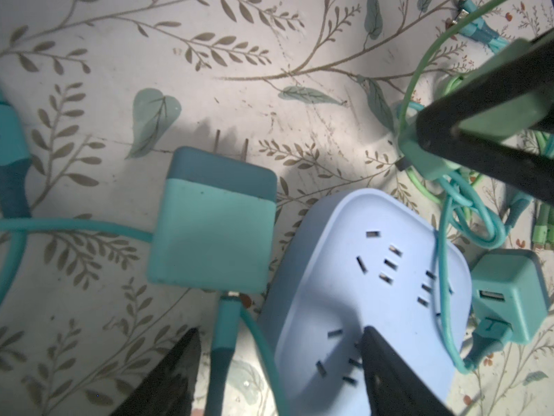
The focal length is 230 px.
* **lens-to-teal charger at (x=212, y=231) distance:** 8 cm.
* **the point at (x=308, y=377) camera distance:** 9 cm.
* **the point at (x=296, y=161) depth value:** 13 cm.
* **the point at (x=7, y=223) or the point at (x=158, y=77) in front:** The point at (x=7, y=223).
